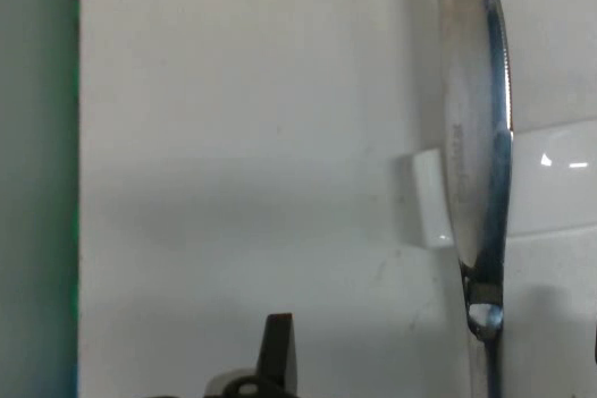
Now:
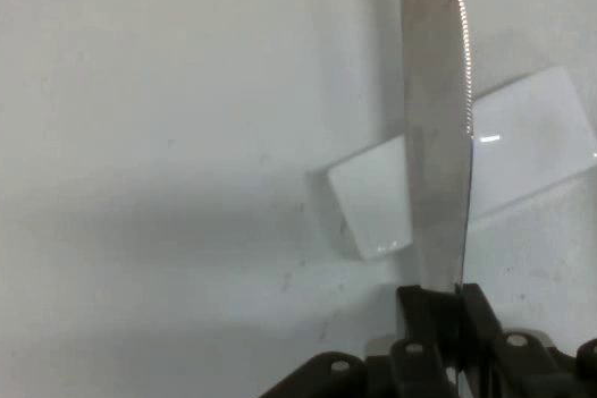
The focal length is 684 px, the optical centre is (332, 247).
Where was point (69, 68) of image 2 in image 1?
[187, 54]
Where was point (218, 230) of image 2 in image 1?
[318, 217]
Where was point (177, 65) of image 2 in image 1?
[291, 57]
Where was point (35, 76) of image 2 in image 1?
[154, 60]
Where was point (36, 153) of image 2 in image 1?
[150, 133]
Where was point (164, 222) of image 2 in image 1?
[266, 206]
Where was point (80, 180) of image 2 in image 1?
[189, 161]
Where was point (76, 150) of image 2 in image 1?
[188, 132]
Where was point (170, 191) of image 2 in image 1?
[275, 177]
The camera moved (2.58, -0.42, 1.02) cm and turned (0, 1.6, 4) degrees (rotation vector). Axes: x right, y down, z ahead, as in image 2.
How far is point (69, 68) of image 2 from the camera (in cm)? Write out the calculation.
In image 1: (187, 54)
Lens distortion: small
Without the rotation = (187, 54) rotated by (0, -1.6, -4) degrees = (154, 64)
Shift in x = 154 - 69 = 85 px
Pixels from centre = 154 - 332 = -178 px
Depth = (focal length * move right - pixels from centre * move ahead) / shift = (684 * 2.58 - (-178) * 1.02) / 85 = (1764.72 - (-181.56)) / 85 = 1946.28 / 85 = 22.9 cm
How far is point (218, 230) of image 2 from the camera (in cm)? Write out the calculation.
In image 1: (318, 217)
Lens distortion: small
Without the rotation = (318, 217) rotated by (0, -1.6, -4) degrees = (297, 219)
Shift in x = 297 - 218 = 79 px
Pixels from centre = 297 - 332 = -35 px
Depth = (focal length * move right - pixels from centre * move ahead) / shift = (684 * 2.58 - (-35) * 1.02) / 79 = (1764.72 - (-35.7)) / 79 = 1800.42 / 79 = 22.8 cm
